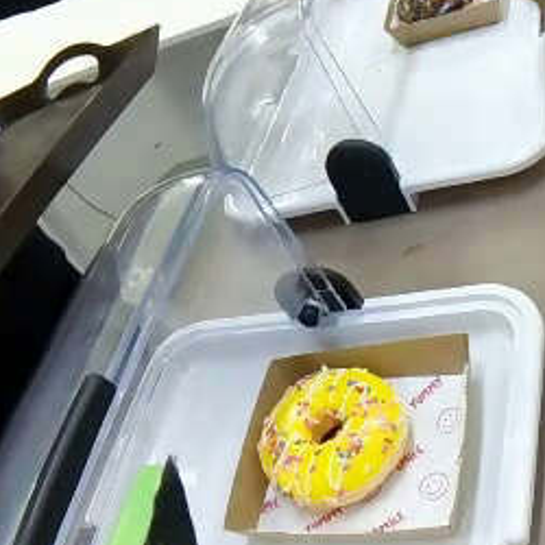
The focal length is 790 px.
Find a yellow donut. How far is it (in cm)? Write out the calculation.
Position in the image: (334, 434)
Edge pixels: (288, 494), (380, 380)
Size in pixels = √((380 - 288)² + (494 - 380)²) = 146 px
Actual size ≈ 8.9 cm
Depth = focal length × actual size / size in pixels = 790 × 8.9 / 146 = 48.2 cm
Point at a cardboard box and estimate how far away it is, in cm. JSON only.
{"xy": [432, 358], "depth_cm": 48.9}
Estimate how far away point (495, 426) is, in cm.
44.4
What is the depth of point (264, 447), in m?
0.472
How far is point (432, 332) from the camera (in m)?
0.509
